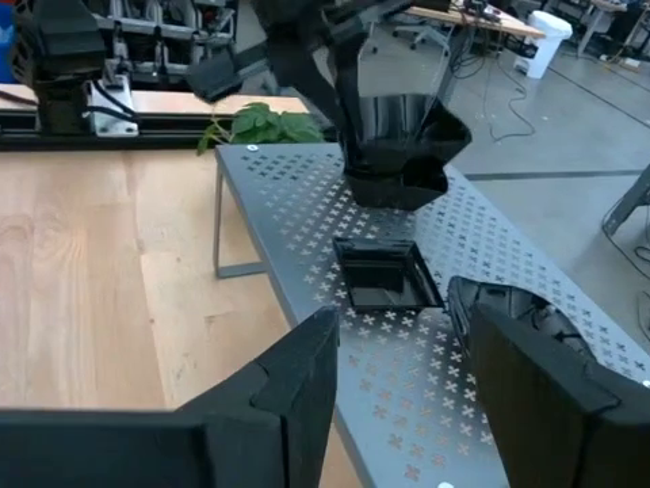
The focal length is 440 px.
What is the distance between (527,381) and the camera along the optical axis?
7.2 centimetres

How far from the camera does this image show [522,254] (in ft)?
1.163

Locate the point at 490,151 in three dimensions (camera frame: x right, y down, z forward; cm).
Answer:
(114.3, -63.7, 293.0)

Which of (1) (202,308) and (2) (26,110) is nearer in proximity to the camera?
(1) (202,308)

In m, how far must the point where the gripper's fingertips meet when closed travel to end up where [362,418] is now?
0.130

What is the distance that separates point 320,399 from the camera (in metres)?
0.080

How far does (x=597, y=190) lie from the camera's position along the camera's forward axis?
111.49 inches

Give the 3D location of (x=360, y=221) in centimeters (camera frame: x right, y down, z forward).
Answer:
(2.9, -1.7, 34.4)

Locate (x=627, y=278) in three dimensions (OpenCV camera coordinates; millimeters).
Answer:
(1558, 178, 2126)

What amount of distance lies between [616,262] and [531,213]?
1.667 ft

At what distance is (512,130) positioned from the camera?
3281mm

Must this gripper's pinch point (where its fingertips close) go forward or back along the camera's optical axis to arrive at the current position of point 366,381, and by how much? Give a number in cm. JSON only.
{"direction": "forward", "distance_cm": 12.7}

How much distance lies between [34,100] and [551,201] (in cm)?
265.0

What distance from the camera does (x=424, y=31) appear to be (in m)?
4.340

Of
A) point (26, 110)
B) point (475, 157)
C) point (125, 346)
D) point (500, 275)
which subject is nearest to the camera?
point (500, 275)

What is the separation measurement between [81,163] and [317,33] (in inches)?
16.27

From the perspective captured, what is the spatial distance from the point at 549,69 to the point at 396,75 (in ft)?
8.041

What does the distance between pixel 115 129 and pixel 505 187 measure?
7.937 feet

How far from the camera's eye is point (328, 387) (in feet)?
0.284

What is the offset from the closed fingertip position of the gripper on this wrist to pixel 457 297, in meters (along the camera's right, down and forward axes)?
(0.064, 0.014, 0.159)

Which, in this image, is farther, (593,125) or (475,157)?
(593,125)

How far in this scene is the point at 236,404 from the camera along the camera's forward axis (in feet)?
0.197

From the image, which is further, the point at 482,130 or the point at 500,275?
the point at 482,130

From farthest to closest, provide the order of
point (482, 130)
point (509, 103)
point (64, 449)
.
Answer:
1. point (509, 103)
2. point (482, 130)
3. point (64, 449)

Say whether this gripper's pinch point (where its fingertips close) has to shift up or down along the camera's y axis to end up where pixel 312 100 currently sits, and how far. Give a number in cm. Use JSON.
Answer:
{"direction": "up", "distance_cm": 12.3}

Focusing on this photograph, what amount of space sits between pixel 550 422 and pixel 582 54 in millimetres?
6578

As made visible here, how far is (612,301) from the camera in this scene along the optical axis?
6.428 feet
